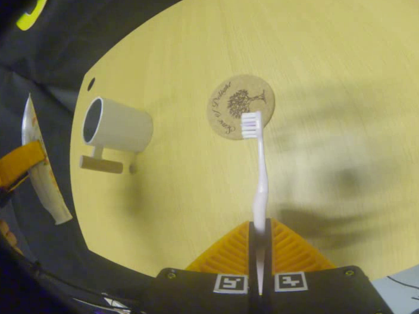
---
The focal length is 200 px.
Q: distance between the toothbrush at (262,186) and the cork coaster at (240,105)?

~14.6 centimetres

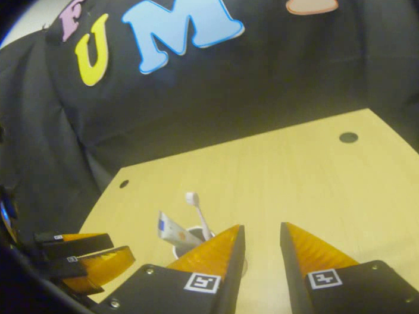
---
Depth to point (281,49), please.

~42.7 centimetres

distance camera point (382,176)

~26.6 centimetres

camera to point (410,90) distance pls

~32.1 centimetres

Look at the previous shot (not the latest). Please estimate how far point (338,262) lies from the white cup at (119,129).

~35.0 centimetres

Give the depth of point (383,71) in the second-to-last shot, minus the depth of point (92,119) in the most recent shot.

-57.7 centimetres

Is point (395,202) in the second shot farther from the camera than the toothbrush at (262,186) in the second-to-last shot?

Yes

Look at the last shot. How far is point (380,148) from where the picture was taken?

~32.2 centimetres

